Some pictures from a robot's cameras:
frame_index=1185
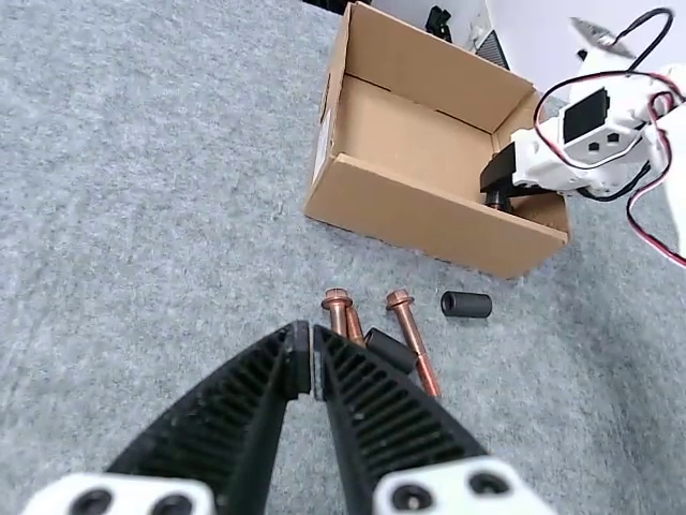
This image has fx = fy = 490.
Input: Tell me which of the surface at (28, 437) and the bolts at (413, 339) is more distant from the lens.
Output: The bolts at (413, 339)
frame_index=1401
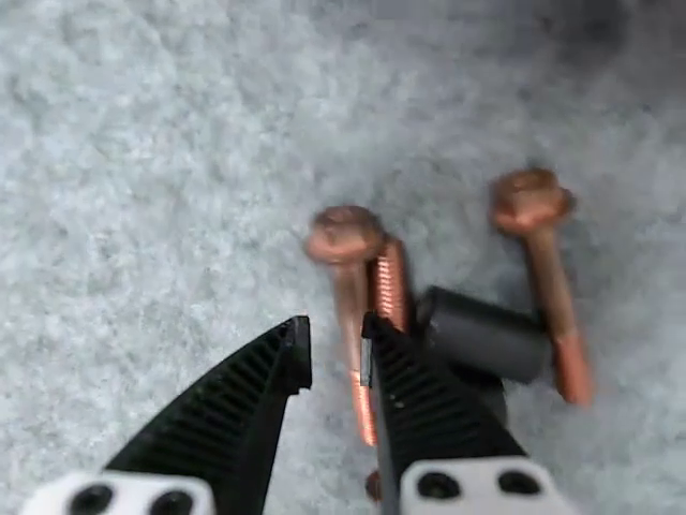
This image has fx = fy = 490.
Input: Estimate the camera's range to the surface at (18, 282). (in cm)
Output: 13.5 centimeters
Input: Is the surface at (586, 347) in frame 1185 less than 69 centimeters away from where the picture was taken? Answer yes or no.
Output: Yes
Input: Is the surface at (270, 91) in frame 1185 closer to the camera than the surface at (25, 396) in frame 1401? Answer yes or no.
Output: No
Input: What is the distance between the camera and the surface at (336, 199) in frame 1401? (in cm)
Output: 12.8 centimeters
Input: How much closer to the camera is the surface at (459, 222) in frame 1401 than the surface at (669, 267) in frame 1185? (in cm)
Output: 33.4 centimeters
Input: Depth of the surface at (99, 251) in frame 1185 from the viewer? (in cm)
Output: 31.2 centimeters
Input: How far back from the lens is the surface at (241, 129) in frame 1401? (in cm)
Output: 12.1 centimeters
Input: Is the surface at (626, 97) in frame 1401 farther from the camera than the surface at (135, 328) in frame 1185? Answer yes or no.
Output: No
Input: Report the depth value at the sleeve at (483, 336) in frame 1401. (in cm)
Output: 12.9 centimeters
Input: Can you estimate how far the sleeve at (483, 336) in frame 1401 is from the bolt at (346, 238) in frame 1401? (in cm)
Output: 4.6 centimeters
